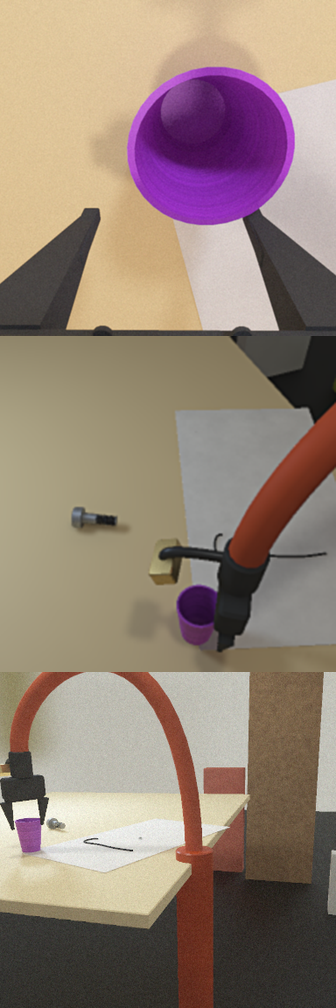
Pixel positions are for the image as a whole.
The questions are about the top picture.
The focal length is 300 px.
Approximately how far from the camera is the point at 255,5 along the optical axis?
179 millimetres

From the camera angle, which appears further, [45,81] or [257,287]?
[257,287]

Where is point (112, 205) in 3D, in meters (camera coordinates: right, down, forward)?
(-0.042, 0.028, 0.228)

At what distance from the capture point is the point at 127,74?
19.2 cm

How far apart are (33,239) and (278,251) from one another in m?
0.20

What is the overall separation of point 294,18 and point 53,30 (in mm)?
145

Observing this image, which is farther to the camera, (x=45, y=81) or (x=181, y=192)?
(x=45, y=81)

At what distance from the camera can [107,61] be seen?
18.9cm

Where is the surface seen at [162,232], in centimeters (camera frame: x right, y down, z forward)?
(-0.4, 5.1, 23.8)

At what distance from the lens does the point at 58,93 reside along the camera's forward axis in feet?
0.64

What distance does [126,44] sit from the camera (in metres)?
0.19

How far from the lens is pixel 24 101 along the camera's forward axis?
19.8 centimetres

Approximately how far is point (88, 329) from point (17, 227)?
11.8 centimetres

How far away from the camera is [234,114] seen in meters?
0.18

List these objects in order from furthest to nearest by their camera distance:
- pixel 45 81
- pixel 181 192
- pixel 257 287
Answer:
pixel 257 287 > pixel 45 81 > pixel 181 192

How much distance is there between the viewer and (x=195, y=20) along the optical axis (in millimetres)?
181

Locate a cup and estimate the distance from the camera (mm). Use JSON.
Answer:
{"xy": [211, 145], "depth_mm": 194}

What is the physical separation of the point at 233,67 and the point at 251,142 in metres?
0.06
